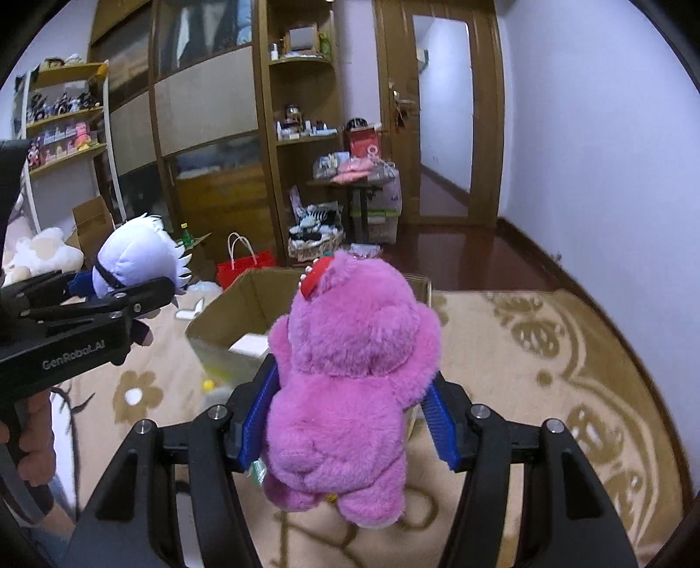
What's the range from the camera to the pink bear at (x=350, y=385) in centimeters? Round it. Answer: 9 cm
What's the depth of pixel (x=179, y=109) in this frame in centimeters? Round it. Answer: 98 cm
what's the real distance the pink bear at (x=350, y=385) to pixel (x=228, y=322)
I need it in centimeters. Round it. Answer: 28 cm
Please tell me the depth of pixel (x=211, y=225) as seen from the camera. I need it in centimeters. Round it. Answer: 144 cm
Compare the depth of pixel (x=228, y=322) and pixel (x=268, y=116). Which is farther? Answer: Pixel (x=268, y=116)
How much distance separates the camera from pixel (x=400, y=97) in centimeters? Round it. Answer: 145 cm
how far is it pixel (x=400, y=97) to pixel (x=179, y=109)
I need it in centimeters. Round it. Answer: 137 cm
Pixel (x=201, y=296) farther than pixel (x=525, y=438) by in centimeters? Round it. Answer: 45 cm
